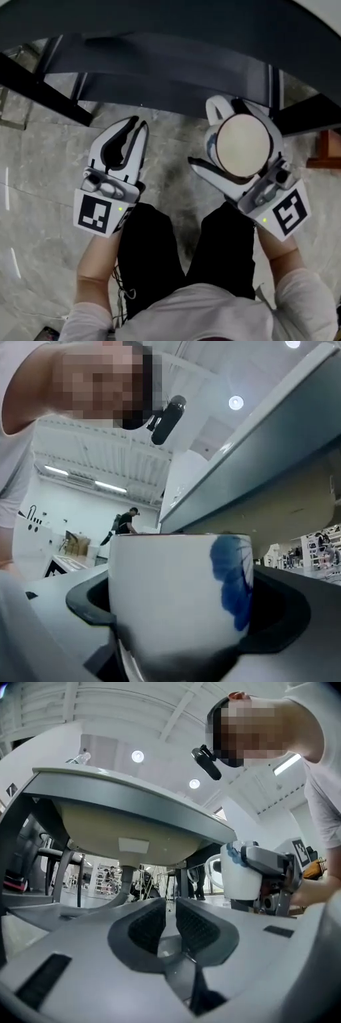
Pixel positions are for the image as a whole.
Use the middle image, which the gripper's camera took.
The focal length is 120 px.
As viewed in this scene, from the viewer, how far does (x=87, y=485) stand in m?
4.450

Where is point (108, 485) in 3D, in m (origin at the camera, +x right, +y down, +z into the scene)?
(-2.222, -0.891, 4.079)

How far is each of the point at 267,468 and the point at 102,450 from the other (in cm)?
391.3

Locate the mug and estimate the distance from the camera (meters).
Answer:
(180,606), 0.057 meters

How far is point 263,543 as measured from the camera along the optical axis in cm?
24.2

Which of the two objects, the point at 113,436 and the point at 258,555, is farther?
the point at 113,436

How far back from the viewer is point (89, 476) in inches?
163.74

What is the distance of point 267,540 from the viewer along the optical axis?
0.223 m

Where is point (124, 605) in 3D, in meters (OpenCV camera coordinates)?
(-0.030, 0.060, 0.065)

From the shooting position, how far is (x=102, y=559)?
13.210ft

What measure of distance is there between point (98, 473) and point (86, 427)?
1788 mm

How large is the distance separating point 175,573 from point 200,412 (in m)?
2.285

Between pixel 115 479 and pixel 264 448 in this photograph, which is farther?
pixel 115 479

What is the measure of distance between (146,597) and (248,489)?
132mm

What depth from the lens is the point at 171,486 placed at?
7.042 ft

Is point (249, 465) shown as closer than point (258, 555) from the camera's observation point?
Yes

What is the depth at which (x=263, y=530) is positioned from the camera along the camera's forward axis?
191 mm

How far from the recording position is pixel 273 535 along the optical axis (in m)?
0.198
